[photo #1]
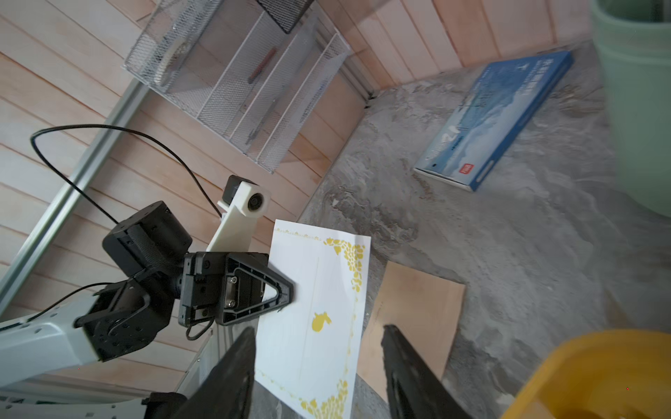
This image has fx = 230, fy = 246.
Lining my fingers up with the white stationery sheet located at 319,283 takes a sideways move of 0.004 m to the left.
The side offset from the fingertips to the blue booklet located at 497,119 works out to 0.222 m to the right.
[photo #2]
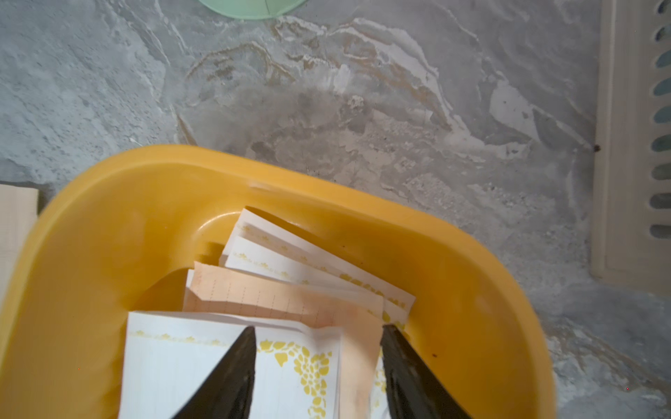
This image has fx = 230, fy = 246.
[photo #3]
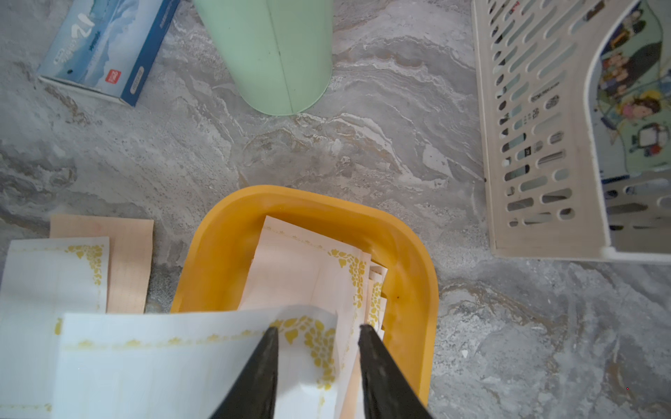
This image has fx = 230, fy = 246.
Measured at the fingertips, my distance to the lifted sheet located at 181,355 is 0.051 m.
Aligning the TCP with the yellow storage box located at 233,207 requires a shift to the left.
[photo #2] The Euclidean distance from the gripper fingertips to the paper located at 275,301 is 0.033 m.
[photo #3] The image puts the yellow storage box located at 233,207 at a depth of 0.169 m.
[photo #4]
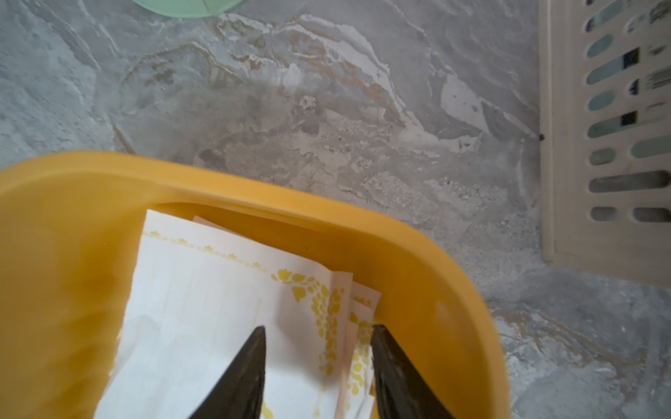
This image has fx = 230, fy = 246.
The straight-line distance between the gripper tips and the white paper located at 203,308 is 0.058 m.
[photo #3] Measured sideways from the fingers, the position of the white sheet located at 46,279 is 0.263 m to the left.
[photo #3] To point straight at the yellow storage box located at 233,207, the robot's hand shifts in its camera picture up.
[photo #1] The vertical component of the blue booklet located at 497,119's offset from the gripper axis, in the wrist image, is 0.047 m up.
